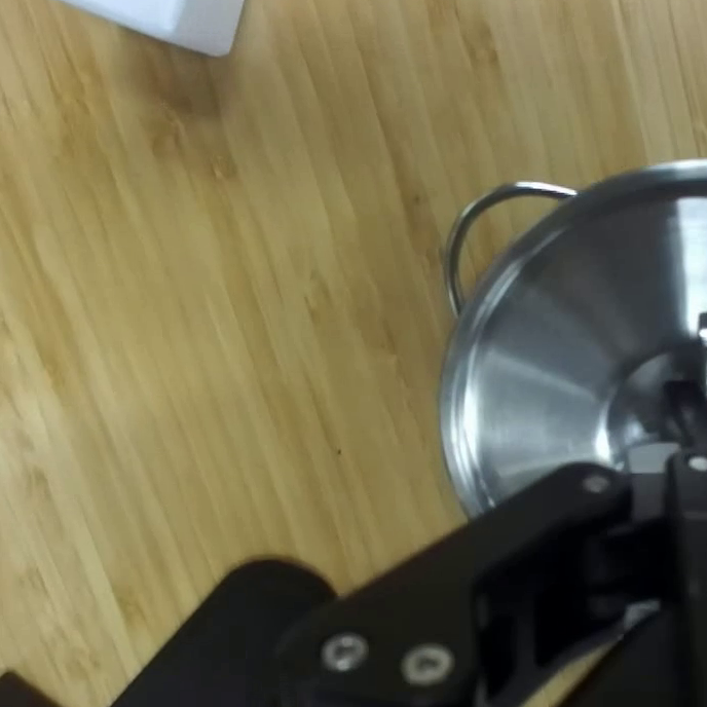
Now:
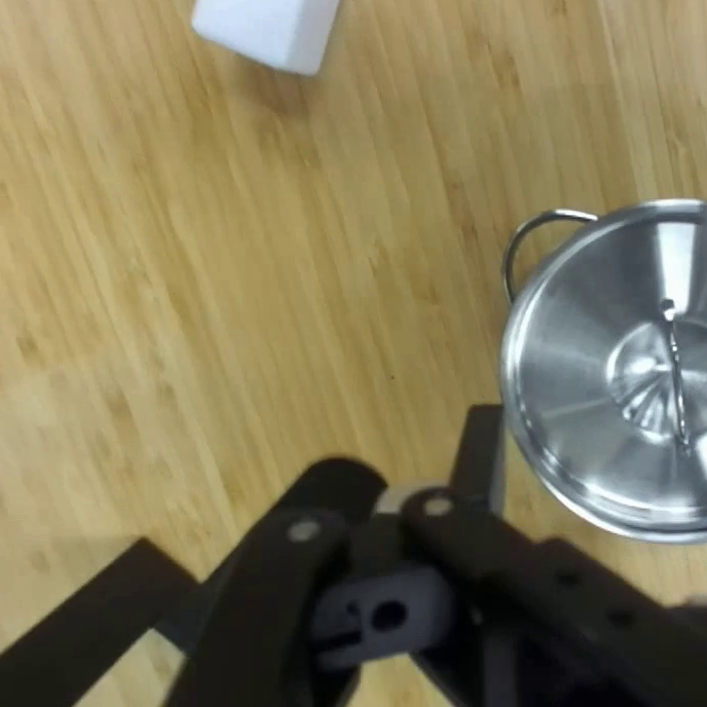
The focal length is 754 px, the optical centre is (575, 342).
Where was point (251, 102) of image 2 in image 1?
[141, 95]
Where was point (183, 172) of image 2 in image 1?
[52, 188]
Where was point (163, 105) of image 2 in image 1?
[24, 100]
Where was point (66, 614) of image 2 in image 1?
out of view
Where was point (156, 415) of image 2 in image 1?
[24, 511]
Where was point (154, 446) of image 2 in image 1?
[23, 552]
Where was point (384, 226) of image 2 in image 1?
[323, 253]
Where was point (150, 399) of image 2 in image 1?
[15, 490]
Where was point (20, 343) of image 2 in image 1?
out of view
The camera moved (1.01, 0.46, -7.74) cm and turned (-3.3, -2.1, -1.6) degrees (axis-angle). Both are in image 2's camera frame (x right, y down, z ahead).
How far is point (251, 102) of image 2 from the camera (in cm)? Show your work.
Match in image 1: (141, 95)
Lens distortion: small
With the camera's turn undone = (141, 95) rotated by (3.3, 2.1, 1.6) degrees = (176, 40)
Parallax in x = 176 - 251 = -75 px
Pixels from centre = 176 - 575 = -399 px
Depth = (focal length · move right - pixels from centre · move ahead) / parallax = (754 · 1.01 - (-399) · (-7.74)) / (-75) = (761.54 - 3088.26) / (-75) = -2326.72 / (-75) = 31.0 cm
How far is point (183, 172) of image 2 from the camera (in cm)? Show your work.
Match in image 1: (52, 188)
Lens distortion: small
With the camera's turn undone = (52, 188) rotated by (3.3, 2.1, 1.6) degrees = (90, 132)
Parallax in x = 90 - 183 = -93 px
Pixels from centre = 90 - 575 = -485 px
Depth = (focal length · move right - pixels from centre · move ahead) / parallax = (754 · 1.01 - (-485) · (-7.74)) / (-93) = (761.54 - 3753.9) / (-93) = -2992.36 / (-93) = 32.2 cm
